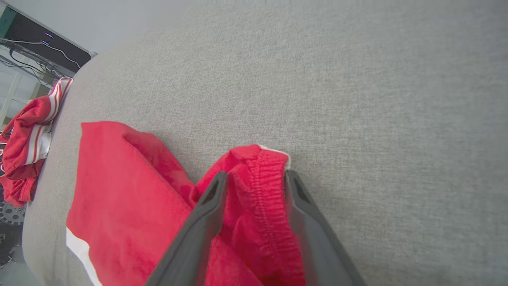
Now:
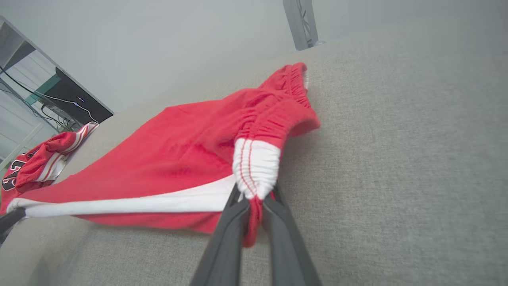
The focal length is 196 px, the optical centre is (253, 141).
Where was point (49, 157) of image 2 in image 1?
[29, 134]
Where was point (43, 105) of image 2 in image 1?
[10, 49]
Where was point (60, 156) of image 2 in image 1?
[42, 128]
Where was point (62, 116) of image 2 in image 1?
[37, 60]
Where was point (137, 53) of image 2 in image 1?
out of view
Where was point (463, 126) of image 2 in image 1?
out of view
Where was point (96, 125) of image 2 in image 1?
[69, 81]
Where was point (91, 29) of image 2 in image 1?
out of view
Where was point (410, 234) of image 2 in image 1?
out of view
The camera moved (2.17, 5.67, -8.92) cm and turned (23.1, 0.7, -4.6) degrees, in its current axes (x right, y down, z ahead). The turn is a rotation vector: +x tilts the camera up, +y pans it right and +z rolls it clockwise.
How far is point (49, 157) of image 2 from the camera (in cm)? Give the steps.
Same point in image 1: (29, 134)
Lens distortion: too large to triangulate
Estimated depth ≈ 43.4 cm
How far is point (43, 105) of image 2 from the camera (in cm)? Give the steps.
Same point in image 1: (10, 49)
Lens distortion: too large to triangulate
Estimated depth ≈ 115.8 cm
